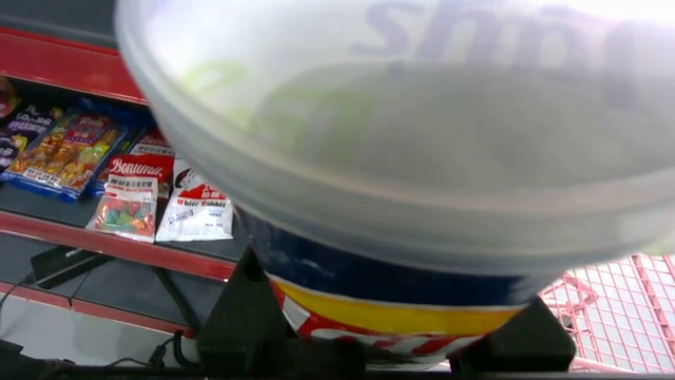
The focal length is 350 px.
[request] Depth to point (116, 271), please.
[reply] 101.5 centimeters
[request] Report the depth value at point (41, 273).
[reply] 95.1 centimeters
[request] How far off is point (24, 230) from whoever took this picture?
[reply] 65.9 centimeters
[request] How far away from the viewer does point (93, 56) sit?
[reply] 28.3 centimeters
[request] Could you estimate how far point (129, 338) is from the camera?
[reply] 97.8 centimeters
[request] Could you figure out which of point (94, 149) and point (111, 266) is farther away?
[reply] Point (111, 266)
